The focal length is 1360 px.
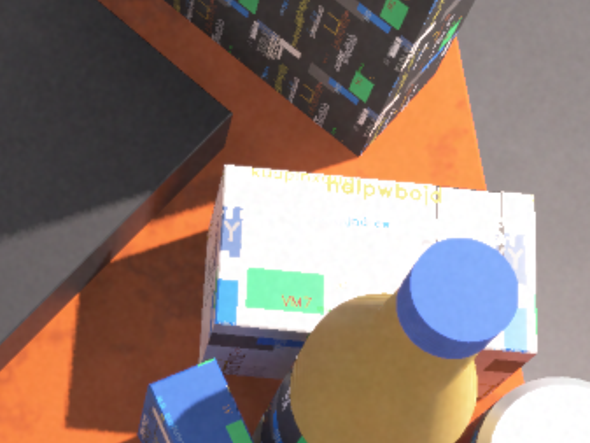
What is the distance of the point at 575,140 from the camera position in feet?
5.153

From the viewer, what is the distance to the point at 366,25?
0.556 m

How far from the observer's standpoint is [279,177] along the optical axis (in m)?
0.553

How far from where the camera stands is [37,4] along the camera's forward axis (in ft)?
1.987

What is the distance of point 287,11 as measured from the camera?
0.588 meters
